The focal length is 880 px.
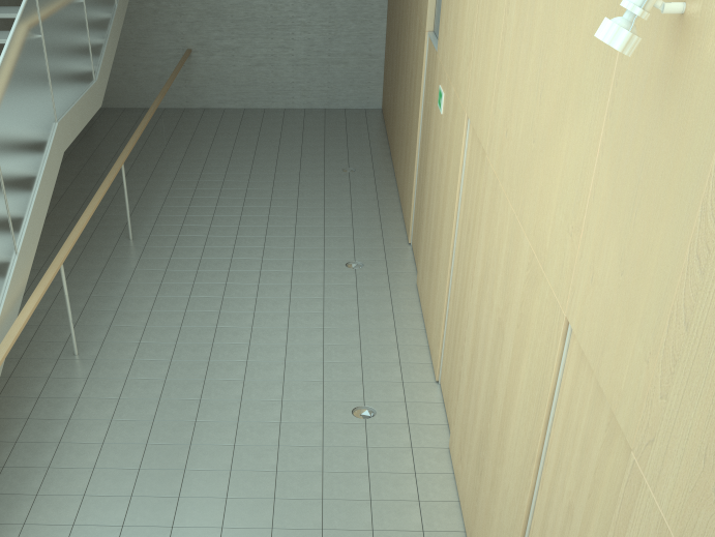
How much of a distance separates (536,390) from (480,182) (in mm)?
2221

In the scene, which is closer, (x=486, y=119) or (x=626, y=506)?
(x=626, y=506)

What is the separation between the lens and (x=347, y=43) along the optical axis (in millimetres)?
15125

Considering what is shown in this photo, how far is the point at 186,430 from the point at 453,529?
218 cm

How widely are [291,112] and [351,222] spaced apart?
507 cm

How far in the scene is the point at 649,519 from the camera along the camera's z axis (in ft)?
8.22

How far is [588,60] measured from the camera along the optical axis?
360 centimetres

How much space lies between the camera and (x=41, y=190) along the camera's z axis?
7.15 metres

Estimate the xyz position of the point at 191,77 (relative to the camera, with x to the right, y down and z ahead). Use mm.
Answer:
(-2654, -2920, 15199)

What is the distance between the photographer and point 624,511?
2.71 meters

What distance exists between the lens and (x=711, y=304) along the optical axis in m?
2.29

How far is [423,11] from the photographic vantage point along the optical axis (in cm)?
956

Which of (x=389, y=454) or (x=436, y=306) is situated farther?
(x=436, y=306)

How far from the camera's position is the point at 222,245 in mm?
9890

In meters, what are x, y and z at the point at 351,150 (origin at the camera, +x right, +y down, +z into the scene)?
(-0.11, -1.57, 13.30)

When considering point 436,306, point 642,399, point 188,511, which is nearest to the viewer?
point 642,399

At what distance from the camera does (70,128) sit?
26.6 feet

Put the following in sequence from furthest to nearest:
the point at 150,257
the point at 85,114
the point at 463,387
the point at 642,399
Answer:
the point at 150,257 > the point at 85,114 > the point at 463,387 > the point at 642,399

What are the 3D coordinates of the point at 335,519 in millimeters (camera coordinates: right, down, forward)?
(-125, 1582, 5514)

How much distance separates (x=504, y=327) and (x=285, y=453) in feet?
7.17

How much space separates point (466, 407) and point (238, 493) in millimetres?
1609

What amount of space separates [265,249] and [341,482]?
432 centimetres

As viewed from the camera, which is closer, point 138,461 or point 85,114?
point 138,461
